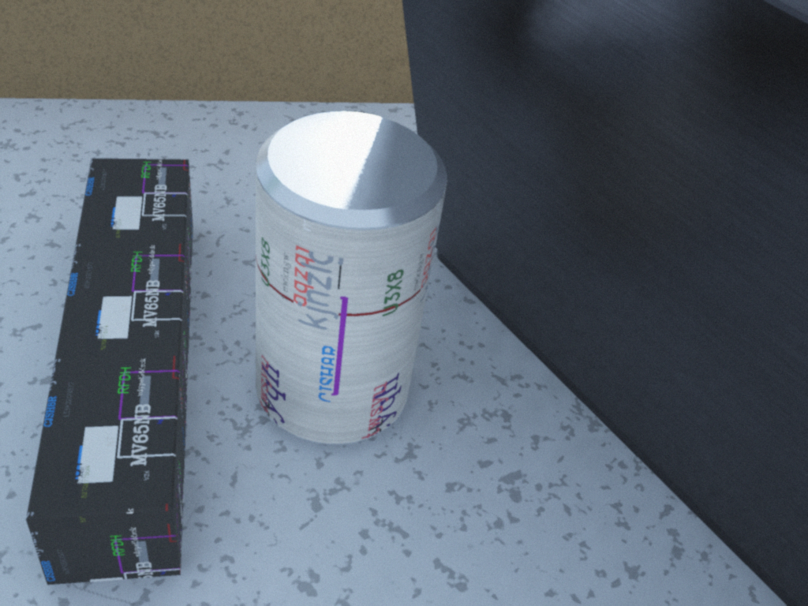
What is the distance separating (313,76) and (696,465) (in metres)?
0.332

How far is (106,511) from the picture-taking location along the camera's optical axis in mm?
280

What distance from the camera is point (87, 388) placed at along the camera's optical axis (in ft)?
1.030

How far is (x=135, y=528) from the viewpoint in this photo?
287mm

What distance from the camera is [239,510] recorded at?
33.5cm

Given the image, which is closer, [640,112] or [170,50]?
[640,112]

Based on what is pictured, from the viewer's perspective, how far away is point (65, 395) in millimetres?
311

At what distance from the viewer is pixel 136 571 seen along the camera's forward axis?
0.306 meters

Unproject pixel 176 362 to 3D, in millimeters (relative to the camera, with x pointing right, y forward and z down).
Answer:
(-85, 328, 22)

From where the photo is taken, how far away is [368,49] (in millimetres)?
532

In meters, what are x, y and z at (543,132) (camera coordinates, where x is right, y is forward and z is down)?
(0.048, 0.303, -0.059)

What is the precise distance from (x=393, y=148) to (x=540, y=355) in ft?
0.472

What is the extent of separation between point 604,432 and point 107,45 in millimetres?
350

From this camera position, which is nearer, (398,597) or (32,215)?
(398,597)

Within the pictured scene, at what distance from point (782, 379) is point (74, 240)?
330 millimetres

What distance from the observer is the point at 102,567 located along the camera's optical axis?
30.1 cm

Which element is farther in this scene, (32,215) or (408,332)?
(32,215)
